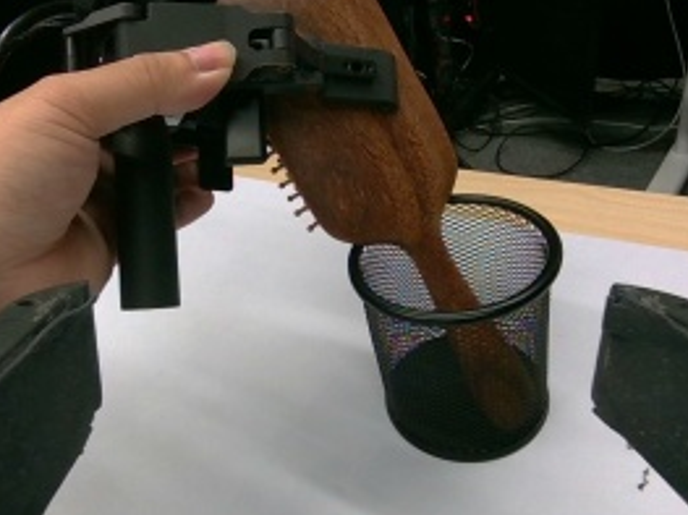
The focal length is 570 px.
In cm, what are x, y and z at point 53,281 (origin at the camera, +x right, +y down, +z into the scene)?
(-10.6, 0.9, 19.9)

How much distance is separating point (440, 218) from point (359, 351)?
11.5 centimetres

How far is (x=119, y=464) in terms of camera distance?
12.22 inches

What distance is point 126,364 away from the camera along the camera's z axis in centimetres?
37.7

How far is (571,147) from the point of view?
176.7cm

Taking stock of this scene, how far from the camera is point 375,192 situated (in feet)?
0.83

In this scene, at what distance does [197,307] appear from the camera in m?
0.41

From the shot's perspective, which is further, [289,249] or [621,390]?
[289,249]

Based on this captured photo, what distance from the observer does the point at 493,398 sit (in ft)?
0.83

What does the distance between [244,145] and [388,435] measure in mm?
168

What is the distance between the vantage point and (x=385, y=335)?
0.809 feet

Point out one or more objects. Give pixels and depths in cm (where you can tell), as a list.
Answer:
- black mesh cup [459, 338]
- wooden hairbrush [367, 116]: 24.8 cm

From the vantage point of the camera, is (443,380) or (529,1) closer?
(443,380)

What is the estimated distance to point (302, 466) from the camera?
0.29 m

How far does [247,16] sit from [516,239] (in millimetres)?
152

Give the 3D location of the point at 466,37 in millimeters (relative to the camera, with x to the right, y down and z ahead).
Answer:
(416, -754, 2010)

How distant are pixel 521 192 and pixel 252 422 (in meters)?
0.30

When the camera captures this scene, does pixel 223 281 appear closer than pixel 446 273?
No
